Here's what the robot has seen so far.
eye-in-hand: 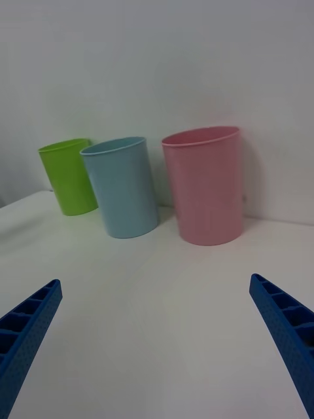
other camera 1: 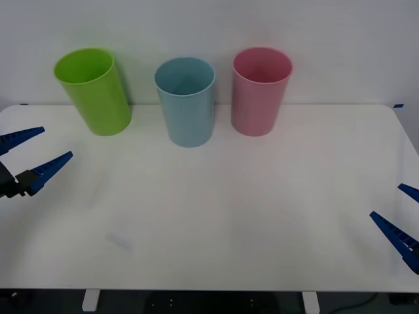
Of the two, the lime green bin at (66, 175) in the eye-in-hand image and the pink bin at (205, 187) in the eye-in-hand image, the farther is the lime green bin.
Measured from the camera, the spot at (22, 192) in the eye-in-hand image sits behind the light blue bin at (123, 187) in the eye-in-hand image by 729 millimetres.
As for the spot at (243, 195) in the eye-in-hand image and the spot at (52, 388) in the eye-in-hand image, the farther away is the spot at (243, 195) in the eye-in-hand image.
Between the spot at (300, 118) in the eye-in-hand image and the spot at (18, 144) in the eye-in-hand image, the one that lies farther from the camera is the spot at (18, 144) in the eye-in-hand image.
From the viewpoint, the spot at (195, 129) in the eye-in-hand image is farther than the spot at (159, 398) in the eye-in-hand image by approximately 266 millimetres.
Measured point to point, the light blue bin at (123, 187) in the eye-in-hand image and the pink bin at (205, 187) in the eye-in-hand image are 187 millimetres apart.
